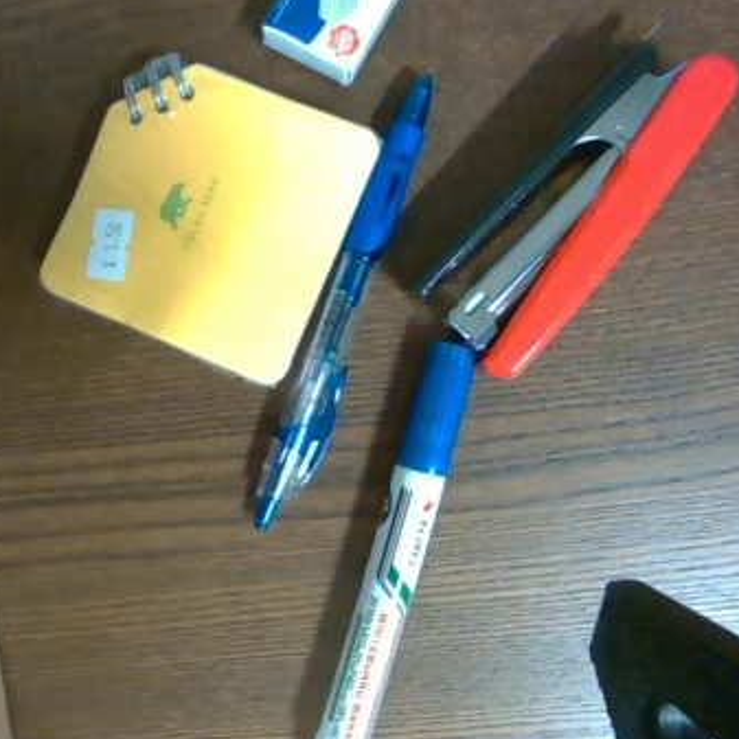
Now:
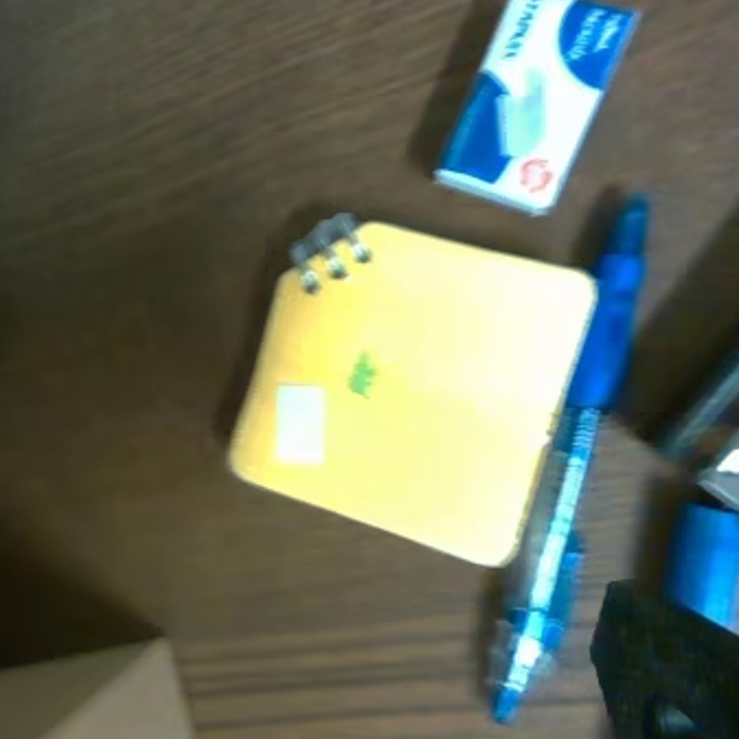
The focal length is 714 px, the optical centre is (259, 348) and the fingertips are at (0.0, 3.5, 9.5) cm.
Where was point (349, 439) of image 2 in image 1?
[155, 263]
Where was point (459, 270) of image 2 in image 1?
[268, 116]
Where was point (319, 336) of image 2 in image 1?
[138, 165]
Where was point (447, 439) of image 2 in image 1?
[242, 269]
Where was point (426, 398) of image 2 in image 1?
[228, 230]
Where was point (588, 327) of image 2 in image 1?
[370, 178]
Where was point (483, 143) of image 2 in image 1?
[303, 5]
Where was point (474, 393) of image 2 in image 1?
[270, 229]
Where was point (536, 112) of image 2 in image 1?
out of view
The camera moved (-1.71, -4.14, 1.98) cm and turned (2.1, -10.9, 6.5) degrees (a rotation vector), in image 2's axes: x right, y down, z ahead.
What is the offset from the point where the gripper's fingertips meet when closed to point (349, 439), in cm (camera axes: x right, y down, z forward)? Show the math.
Same point in image 1: (155, 263)
Lens distortion: small
Corrected for the turn = (155, 263) rotated by (-2.1, 10.9, -6.5) degrees = (284, 295)
Disparity in y = 295 - 439 = -144 px
Pixels from centre = 295 - 348 = -53 px
Depth = (focal length × move down - pixels from centre × move ahead) / disparity = (714 × (-4.14) - (-53) × 1.98) / (-144) = (-2955.96 - (-104.94)) / (-144) = -2851.02 / (-144) = 19.8 cm
Right of the camera = (x - centre x) × depth / focal length = (349 - 259) × 19.8 / 714 = 2.5 cm
Down from the camera = (y - centre y) × depth / focal length = (439 - 348) × 19.8 / 714 = 2.5 cm
From the fingertips = (right, down, depth) - fingertips = (2.5, 2.5, 19.8) - (0.0, 3.5, 9.5) = (2.5, -1.0, 10.3) cm
Between the fingers? no
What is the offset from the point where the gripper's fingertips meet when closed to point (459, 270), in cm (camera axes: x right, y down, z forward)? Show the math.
Same point in image 1: (268, 116)
Lens distortion: small
Corrected for the turn = (268, 116) rotated by (-2.1, 10.9, -6.5) degrees = (379, 134)
Disparity in y = 134 - 270 = -136 px
Pixels from centre = 134 - 348 = -214 px
Depth = (focal length × move down - pixels from centre × move ahead) / disparity = (714 × (-4.14) - (-214) × 1.98) / (-136) = (-2955.96 - (-423.72)) / (-136) = -2532.24 / (-136) = 18.6 cm
Right of the camera = (x - centre x) × depth / focal length = (459 - 259) × 18.6 / 714 = 5.2 cm
Down from the camera = (y - centre y) × depth / focal length = (270 - 348) × 18.6 / 714 = -2.0 cm
From the fingertips = (right, down, depth) - fingertips = (5.2, -2.0, 18.6) - (0.0, 3.5, 9.5) = (5.2, -5.5, 9.1) cm
Between the fingers? no
